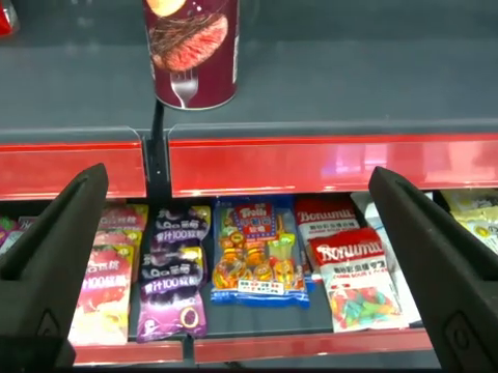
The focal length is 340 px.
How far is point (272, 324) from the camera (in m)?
0.550
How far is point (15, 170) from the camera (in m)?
0.233
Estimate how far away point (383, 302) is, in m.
0.560
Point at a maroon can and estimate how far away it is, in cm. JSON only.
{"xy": [191, 25], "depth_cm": 20.3}
